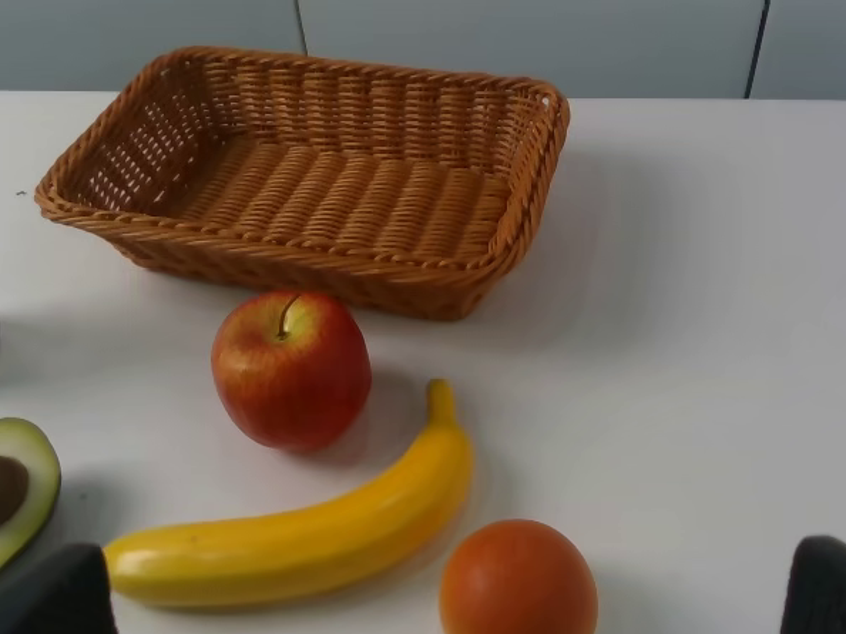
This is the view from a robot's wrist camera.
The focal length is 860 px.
the banana lateral displacement from the fingertips:
0.05 meters left
the avocado @ column 12, row 470 distance (gripper tips):
0.35 meters
the banana forward distance from tips along the gripper's axis:
0.21 meters
